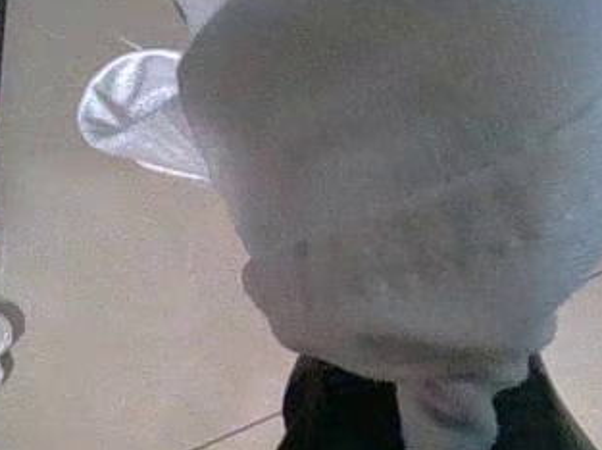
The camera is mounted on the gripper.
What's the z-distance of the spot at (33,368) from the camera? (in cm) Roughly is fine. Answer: 81 centimeters, roughly.
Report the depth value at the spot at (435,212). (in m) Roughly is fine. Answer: Around 0.06 meters.
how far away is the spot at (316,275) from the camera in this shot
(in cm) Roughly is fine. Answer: Looks like 7 centimeters.
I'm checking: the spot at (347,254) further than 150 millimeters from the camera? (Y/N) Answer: N.
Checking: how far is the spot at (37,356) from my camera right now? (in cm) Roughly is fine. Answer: Looks like 81 centimeters.
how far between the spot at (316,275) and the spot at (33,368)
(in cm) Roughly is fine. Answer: Around 80 centimeters, point to point.
